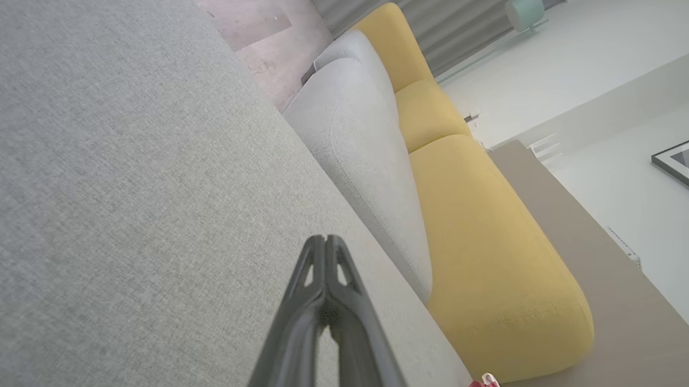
Operator: which one is more distant the spot at pixel (424, 140) or the spot at pixel (202, 369)
A: the spot at pixel (424, 140)
B: the spot at pixel (202, 369)
Robot: A
Operator: Using depth, how far is the spot at pixel (43, 55) from the spot at pixel (27, 98)?
A: 1.3 inches
B: 2.5 inches
Robot: A
Operator: I'm trying to figure out how much farther back the spot at pixel (527, 12) is than the spot at pixel (27, 98). Any idea?
A: 65.5 inches
B: 113.0 inches
Robot: B
Operator: Does the spot at pixel (82, 317) appear closer to the camera than the spot at pixel (43, 55) in this picture?
A: Yes
B: No
Robot: A
Operator: Tell me how far into the scene the spot at pixel (232, 187) sits, measured from the camera.
A: 9.3 inches
B: 6.3 inches
Robot: A
Operator: Estimate the distance that separates the spot at pixel (527, 12) and the spot at pixel (424, 140).
A: 56.1 inches
B: 85.2 inches
Robot: B
